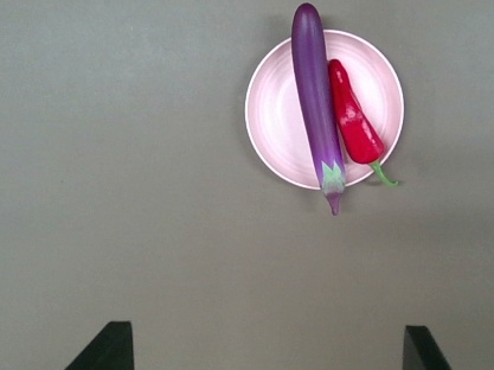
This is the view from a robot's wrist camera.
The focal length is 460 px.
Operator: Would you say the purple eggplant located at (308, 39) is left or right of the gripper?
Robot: Right
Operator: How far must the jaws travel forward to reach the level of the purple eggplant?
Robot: 37.5 centimetres
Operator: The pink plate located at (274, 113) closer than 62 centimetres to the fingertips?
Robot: Yep
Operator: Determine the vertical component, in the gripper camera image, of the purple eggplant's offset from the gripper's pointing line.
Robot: Up: 18.7 centimetres
